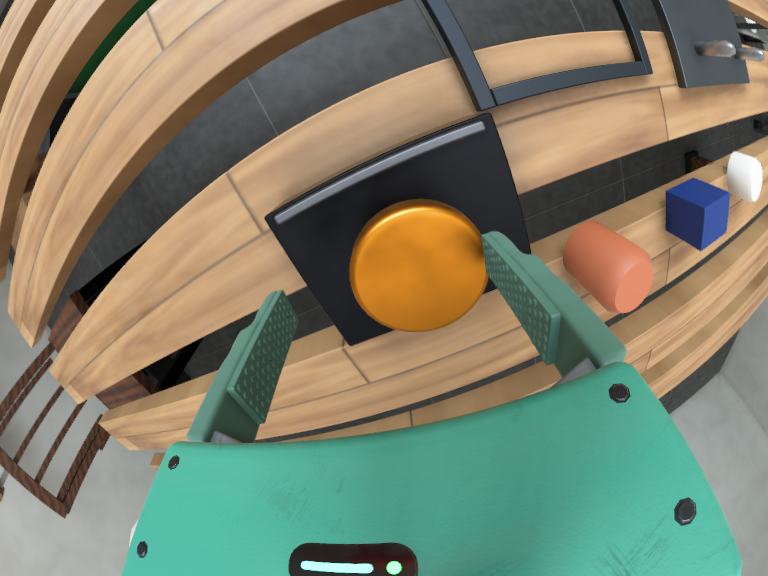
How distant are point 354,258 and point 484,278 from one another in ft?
0.242

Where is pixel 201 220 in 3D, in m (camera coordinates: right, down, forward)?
(-0.170, -0.063, 0.227)

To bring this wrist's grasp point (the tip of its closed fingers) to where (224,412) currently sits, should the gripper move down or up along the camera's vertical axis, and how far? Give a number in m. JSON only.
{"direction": "down", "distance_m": 0.046}

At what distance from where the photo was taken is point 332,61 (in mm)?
691

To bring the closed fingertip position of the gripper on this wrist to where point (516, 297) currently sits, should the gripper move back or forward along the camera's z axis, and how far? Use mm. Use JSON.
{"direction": "back", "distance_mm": 44}

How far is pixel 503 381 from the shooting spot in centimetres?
40.9

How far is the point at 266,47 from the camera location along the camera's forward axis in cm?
16.6

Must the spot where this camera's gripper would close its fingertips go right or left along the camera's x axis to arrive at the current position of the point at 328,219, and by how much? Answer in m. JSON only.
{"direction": "left", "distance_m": 0.037}

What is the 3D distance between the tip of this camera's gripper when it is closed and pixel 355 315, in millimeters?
90

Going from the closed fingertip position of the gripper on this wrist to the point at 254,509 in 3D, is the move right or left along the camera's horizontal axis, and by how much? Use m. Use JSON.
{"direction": "left", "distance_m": 0.022}

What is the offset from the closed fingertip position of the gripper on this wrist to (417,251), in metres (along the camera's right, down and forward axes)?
(0.018, -0.015, 0.003)

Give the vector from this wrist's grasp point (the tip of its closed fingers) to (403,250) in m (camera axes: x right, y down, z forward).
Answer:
(0.010, -0.016, 0.002)

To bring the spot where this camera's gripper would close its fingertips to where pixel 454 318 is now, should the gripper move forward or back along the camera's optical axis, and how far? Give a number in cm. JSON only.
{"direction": "forward", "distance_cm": 2.5}

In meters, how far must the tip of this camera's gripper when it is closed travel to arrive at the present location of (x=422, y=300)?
0.030

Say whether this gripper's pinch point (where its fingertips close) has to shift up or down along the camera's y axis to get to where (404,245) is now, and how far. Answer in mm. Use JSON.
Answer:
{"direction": "up", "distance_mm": 18}

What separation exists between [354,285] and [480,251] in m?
0.071

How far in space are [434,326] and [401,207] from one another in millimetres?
75

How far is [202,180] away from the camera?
855 millimetres

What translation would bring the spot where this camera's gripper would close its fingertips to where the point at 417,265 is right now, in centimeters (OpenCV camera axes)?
(1.8, -0.8, 0.7)

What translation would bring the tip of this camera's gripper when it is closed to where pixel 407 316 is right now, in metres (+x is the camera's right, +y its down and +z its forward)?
(0.014, 0.020, 0.023)
